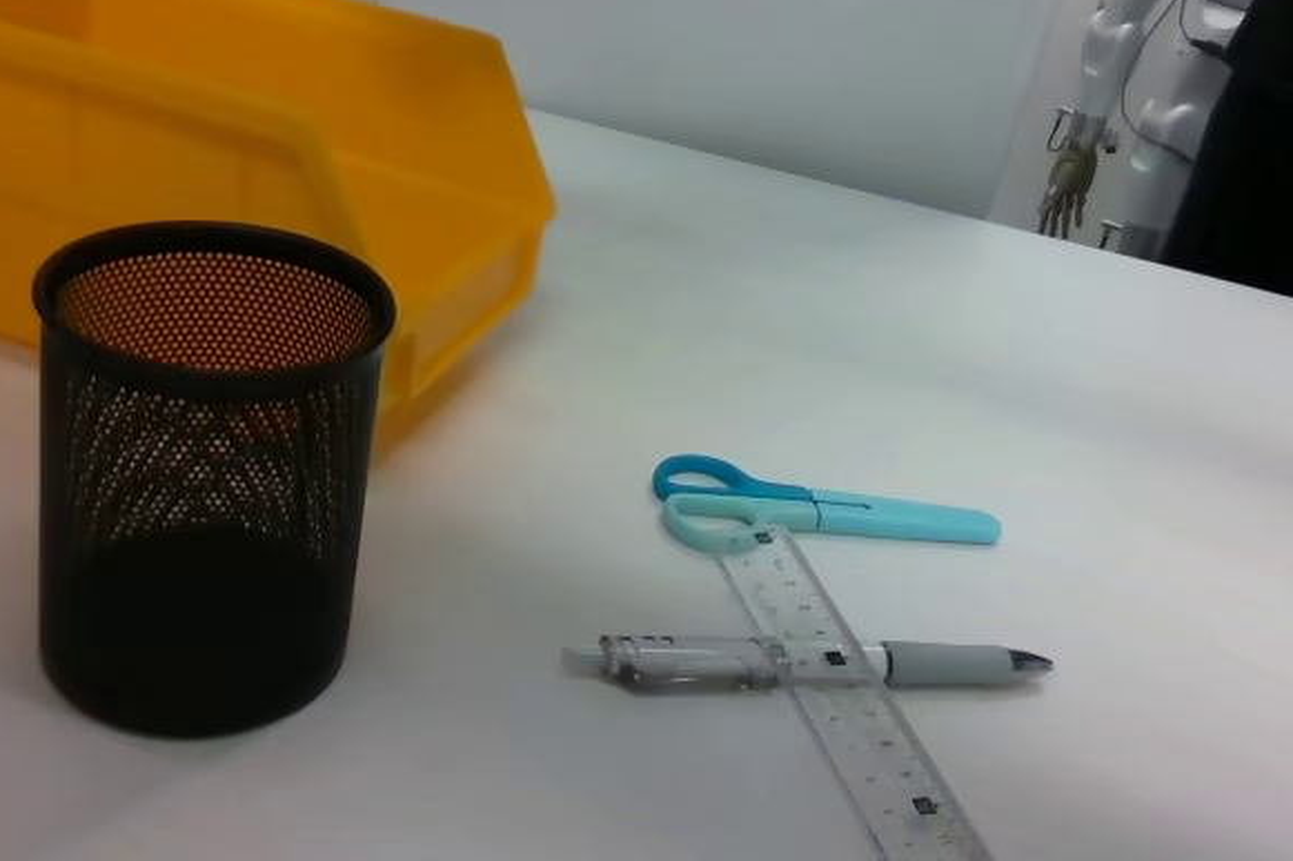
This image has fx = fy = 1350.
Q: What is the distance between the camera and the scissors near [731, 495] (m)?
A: 0.464 m
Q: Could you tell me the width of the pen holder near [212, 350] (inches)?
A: 2.9 in
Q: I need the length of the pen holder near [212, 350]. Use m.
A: 0.128 m
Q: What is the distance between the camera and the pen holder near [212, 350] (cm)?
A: 36.7 cm
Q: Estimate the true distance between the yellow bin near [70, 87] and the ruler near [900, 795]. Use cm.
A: 31.9 cm
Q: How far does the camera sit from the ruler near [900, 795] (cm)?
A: 35.5 cm
